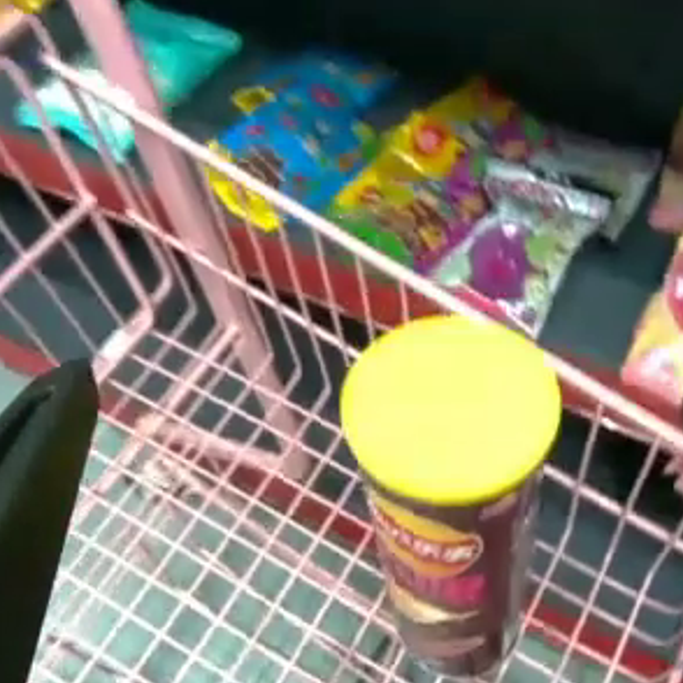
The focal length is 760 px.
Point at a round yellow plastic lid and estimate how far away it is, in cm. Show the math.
Pixel: (449, 398)
Opposite edges: (342, 388), (556, 433)
Size in pixels = √((556 − 342)² + (433 − 388)²) = 219 px
Real size ≈ 6.7 cm
Distance = focal length × real size ÷ size in pixels = 760 × 6.7 ÷ 219 = 23.3 cm
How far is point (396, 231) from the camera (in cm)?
63.9
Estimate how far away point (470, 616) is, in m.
0.315
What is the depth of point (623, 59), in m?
0.692
